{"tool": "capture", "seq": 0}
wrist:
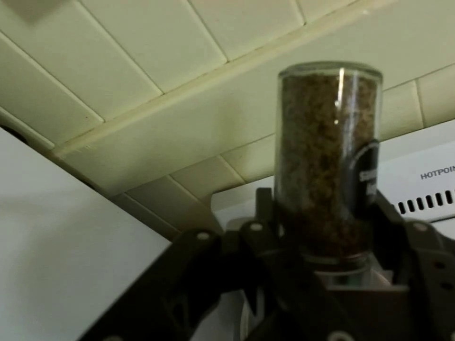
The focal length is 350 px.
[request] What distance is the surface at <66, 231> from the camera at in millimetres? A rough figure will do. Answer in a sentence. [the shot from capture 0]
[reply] The camera is 360 mm from the surface at <66, 231>.
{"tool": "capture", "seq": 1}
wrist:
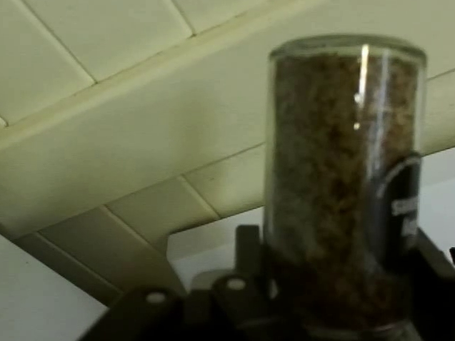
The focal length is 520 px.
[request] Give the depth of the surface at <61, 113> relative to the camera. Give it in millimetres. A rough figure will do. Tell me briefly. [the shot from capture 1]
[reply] Maybe 391 mm.
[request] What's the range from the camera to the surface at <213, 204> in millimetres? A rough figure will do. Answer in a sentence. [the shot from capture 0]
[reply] It's roughly 505 mm from the lens.
